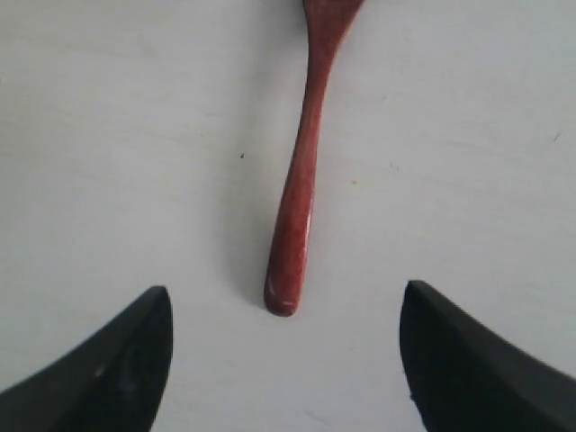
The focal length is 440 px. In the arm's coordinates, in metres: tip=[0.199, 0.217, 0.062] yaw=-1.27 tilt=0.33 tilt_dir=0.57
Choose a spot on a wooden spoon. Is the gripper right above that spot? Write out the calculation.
Wooden spoon: at (328, 17)
Where the gripper would land: (295, 268)
Offset right in the picture ≈ 0.011 m
Offset up in the picture ≈ 0.101 m
Picture right, in the arm's axes = (cos(yaw), sin(yaw)) = (cos(-1.27), sin(-1.27)) = (0.296, -0.955)
Picture up, in the arm's axes = (-sin(yaw), cos(yaw)) = (0.955, 0.296)
Move = offset right · picture right + offset up · picture up = 0.011 · (0.296, -0.955) + 0.101 · (0.955, 0.296) = (0.100, 0.019) m
Goal = tip + move = (0.199, 0.217) + (0.100, 0.019) = (0.299, 0.236) m
Distance to move = √(0.100² + 0.019²) = 0.102 m
Lined up (within 0.02 m)? 0.102 ≥ 0.02, so no
